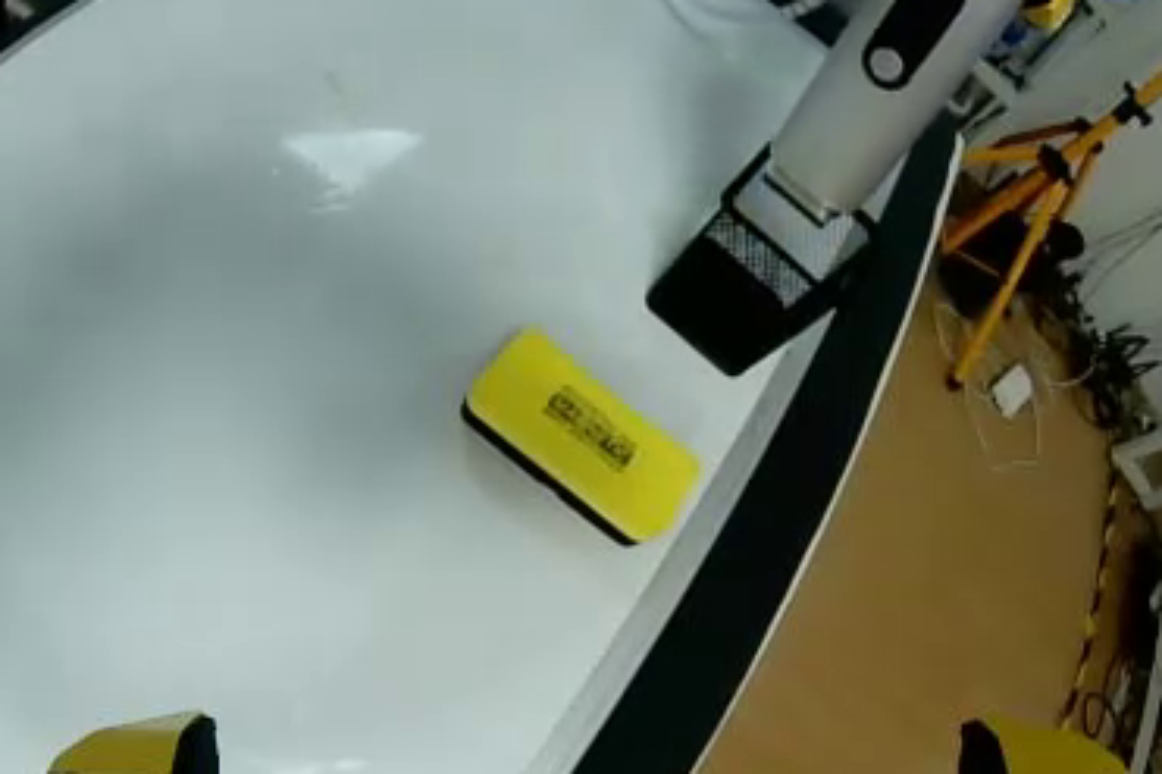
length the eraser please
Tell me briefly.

Around 11.4 cm, longest side.

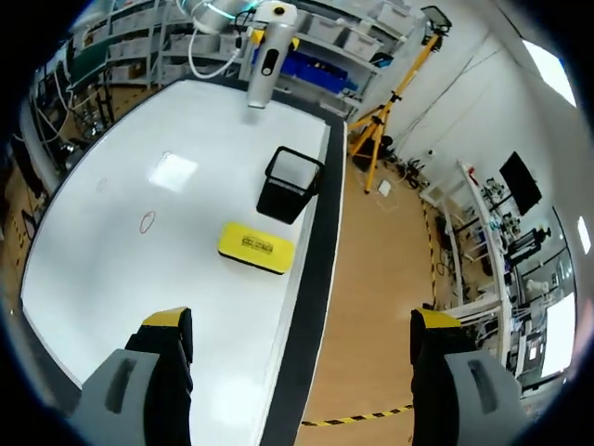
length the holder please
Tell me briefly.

Around 11.8 cm, longest side.

